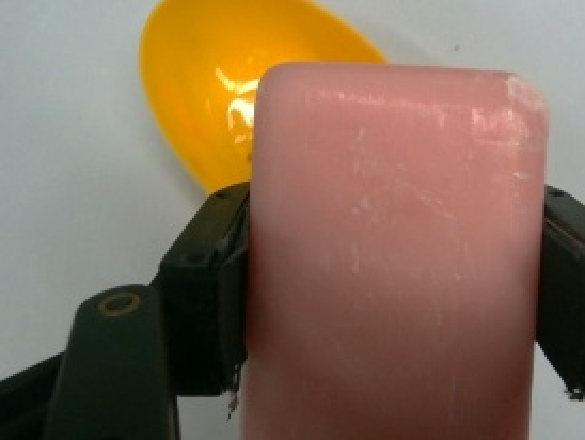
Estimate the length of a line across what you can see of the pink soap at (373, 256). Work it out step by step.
Actual size: about 4.2 cm
Edges: (251, 252), (537, 263)
Size in pixels = sqrt((537 - 251)^2 + (263 - 252)^2) = 286 px
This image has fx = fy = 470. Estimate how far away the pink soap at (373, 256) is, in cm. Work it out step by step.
Depth = focal length * actual size / size in pixels = 470 * 4.2 / 286 = 6.9 cm
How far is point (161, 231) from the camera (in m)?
0.196
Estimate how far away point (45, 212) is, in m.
0.198
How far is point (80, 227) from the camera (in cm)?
19.6
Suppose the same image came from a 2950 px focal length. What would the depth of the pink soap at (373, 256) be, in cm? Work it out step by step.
Depth = focal length * actual size / size in pixels = 2950 * 4.2 / 286 = 43.3 cm
